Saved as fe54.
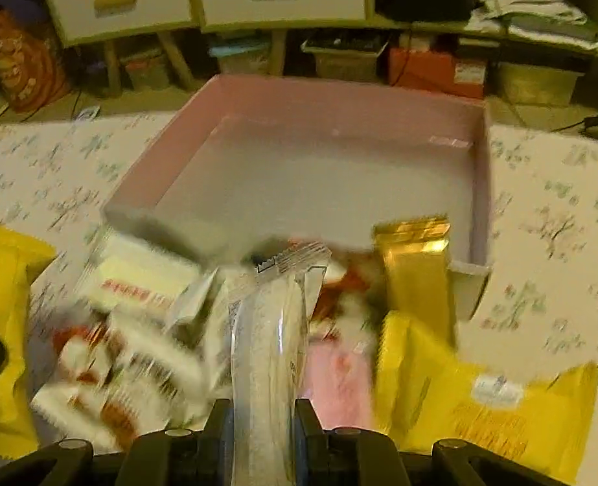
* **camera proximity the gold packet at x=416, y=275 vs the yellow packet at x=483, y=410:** the yellow packet
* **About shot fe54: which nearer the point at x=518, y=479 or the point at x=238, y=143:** the point at x=518, y=479
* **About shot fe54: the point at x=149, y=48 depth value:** 1148 mm
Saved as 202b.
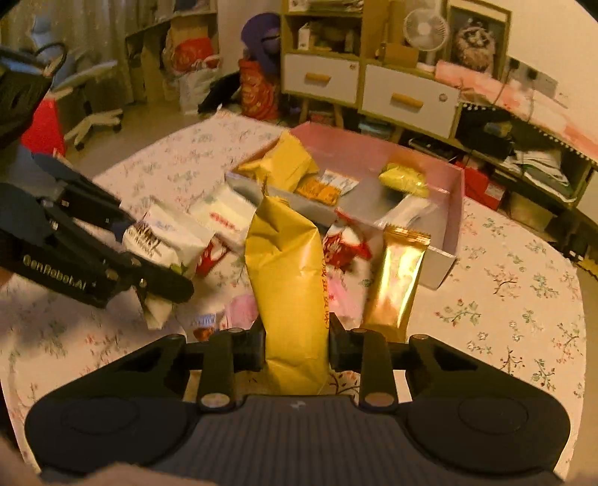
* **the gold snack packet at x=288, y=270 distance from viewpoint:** 116 mm
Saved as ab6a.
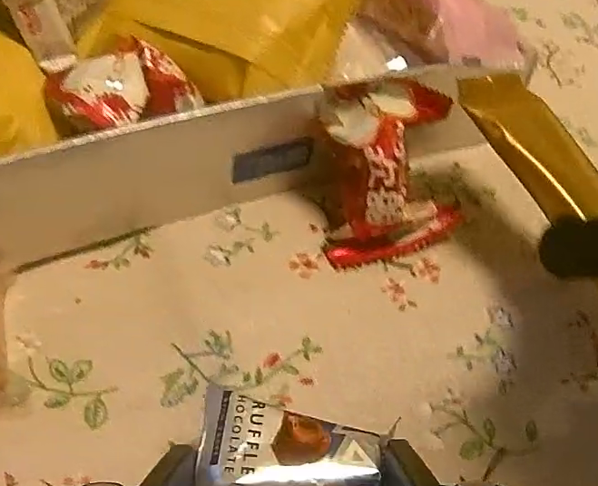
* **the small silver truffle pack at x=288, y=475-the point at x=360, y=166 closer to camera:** the small silver truffle pack at x=288, y=475
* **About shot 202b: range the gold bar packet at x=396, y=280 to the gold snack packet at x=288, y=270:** 130 mm
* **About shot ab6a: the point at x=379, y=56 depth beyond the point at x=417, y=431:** 90 mm
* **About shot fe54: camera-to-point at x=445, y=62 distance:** 1020 mm
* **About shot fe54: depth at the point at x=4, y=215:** 408 mm
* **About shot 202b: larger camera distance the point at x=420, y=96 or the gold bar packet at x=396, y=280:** the point at x=420, y=96
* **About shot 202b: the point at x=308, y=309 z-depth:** 112 mm
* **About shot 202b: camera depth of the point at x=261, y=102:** 1311 mm
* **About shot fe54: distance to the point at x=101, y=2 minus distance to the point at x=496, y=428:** 814 mm
